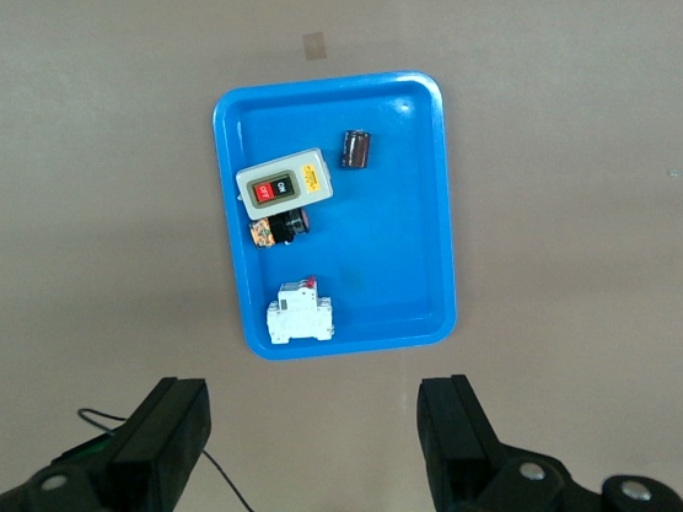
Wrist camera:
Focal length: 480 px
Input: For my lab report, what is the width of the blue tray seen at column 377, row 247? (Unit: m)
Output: 0.261 metres
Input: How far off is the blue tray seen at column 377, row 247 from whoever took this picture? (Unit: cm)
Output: 60.2 centimetres
